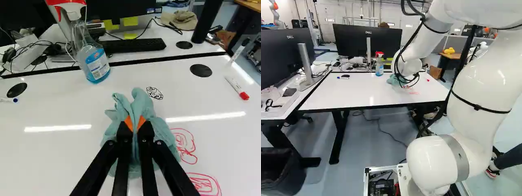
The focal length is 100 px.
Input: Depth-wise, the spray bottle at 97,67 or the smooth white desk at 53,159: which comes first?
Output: The smooth white desk sits closer.
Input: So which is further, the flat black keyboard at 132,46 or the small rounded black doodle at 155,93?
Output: It's the flat black keyboard.
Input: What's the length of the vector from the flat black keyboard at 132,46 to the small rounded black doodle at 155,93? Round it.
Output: Best guess: 32 cm.
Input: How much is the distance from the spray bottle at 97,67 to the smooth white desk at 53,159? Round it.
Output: It's about 32 cm.
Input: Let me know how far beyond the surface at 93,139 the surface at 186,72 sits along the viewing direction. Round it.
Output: Estimated 14 cm.
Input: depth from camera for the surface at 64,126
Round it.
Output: Close to 31 cm.
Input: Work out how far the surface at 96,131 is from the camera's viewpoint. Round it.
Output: 30 cm from the camera.
